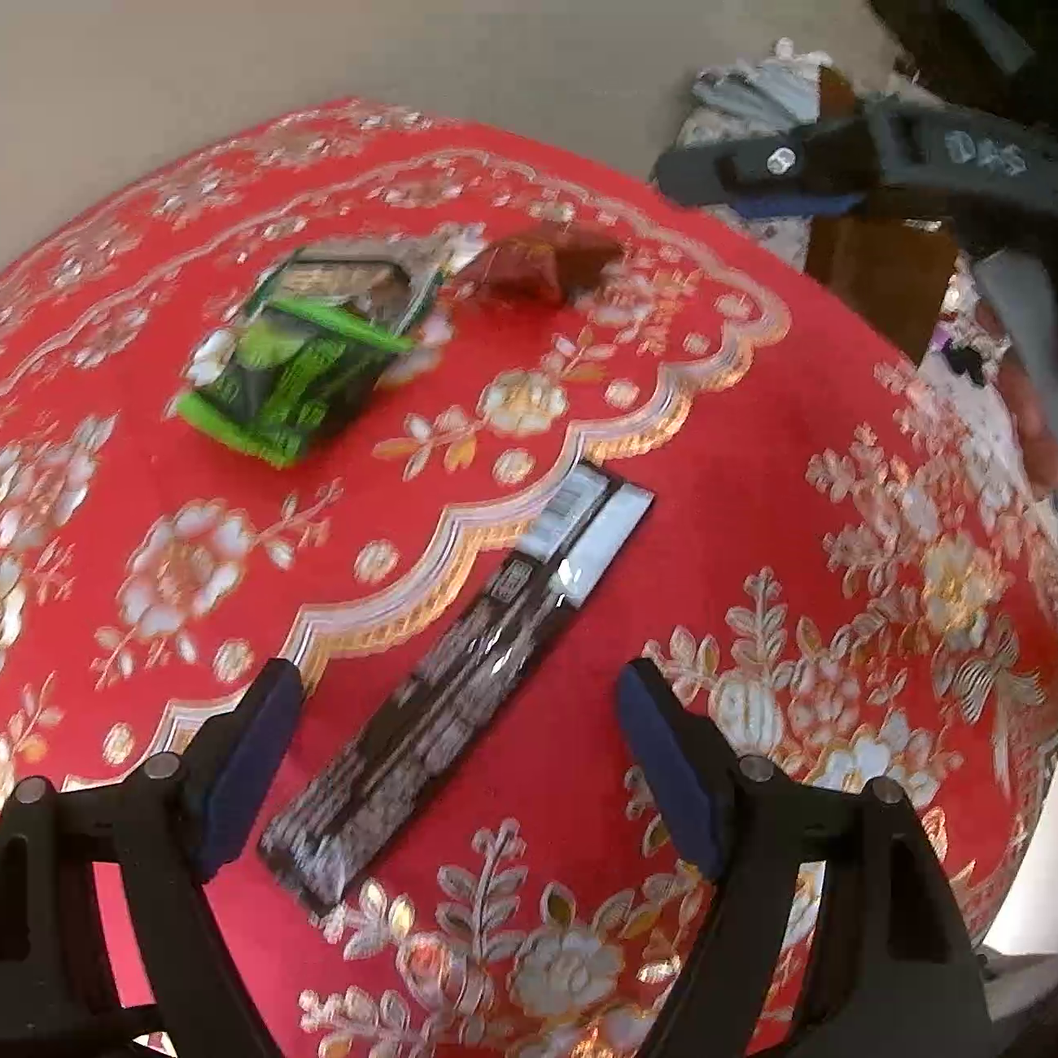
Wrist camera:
Prompt: How wide does the long dark snack packet at (463, 676) measure, in millimetres? Format: JSON
Response: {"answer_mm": 22}

Prompt: What depth does the camera see the dark red packet at (536, 261) at, in millimetres? Format: JSON
Response: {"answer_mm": 167}

Prompt: Would you say the green packet at (291, 375) or the long dark snack packet at (463, 676) is farther from the camera? Format: JSON
Response: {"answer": "green packet"}

